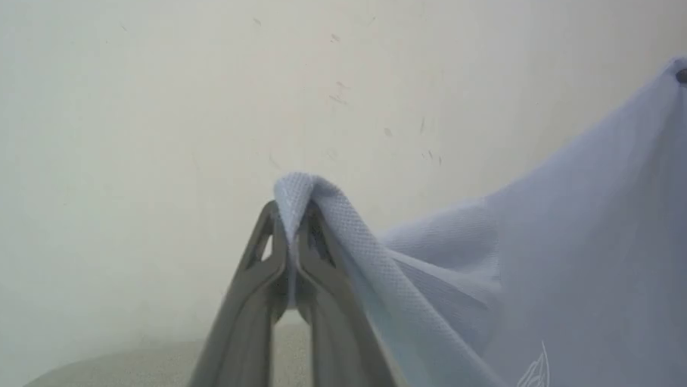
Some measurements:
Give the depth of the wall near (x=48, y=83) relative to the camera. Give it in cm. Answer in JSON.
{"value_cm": 47.5}

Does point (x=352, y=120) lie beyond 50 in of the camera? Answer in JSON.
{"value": false}

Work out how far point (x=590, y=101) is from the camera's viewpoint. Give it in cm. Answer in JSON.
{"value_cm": 67.7}

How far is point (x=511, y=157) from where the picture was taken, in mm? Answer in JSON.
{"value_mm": 682}

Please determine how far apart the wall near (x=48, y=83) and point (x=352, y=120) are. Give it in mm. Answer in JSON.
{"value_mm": 455}

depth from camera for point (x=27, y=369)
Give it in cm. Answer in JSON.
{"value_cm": 64.1}

